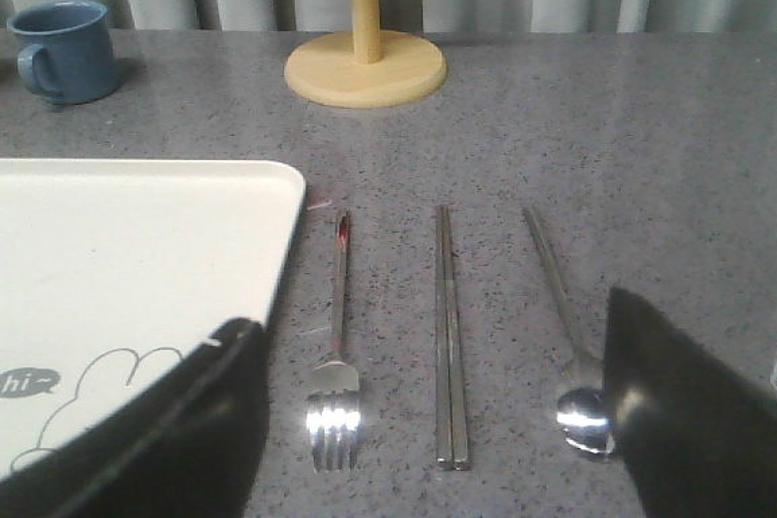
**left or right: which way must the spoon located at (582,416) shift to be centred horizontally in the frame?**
left

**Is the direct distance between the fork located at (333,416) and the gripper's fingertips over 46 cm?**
no

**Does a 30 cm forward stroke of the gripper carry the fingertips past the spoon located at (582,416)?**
yes

